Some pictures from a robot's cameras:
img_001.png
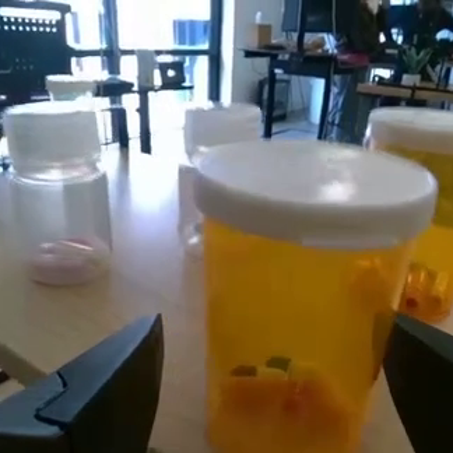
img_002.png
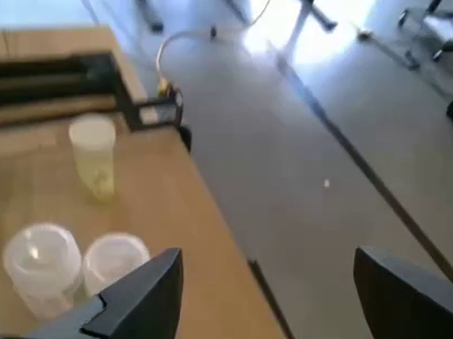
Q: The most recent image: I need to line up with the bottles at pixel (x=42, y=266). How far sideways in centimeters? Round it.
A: Around 10 cm left.
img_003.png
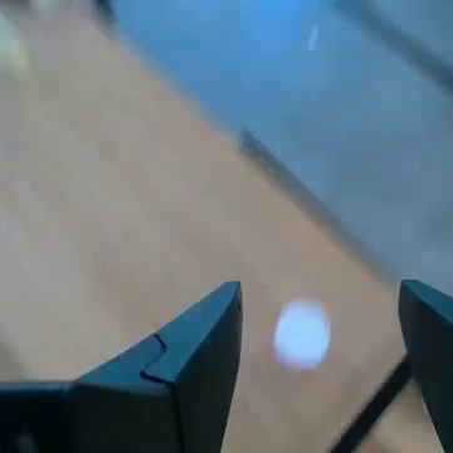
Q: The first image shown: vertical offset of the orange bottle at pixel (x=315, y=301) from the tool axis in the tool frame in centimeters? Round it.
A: Just 2 cm up.
